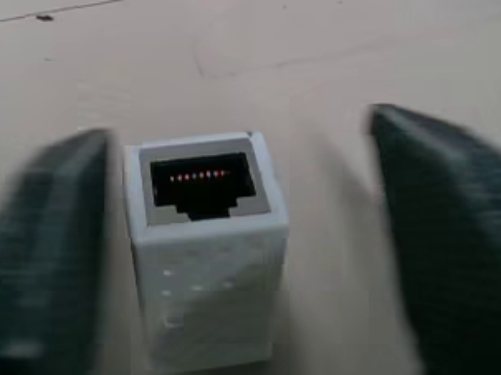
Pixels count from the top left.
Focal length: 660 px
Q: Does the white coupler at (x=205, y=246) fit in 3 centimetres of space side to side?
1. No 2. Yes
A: 2
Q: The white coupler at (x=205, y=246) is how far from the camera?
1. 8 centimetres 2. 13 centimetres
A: 1
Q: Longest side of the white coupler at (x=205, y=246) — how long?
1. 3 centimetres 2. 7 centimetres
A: 1
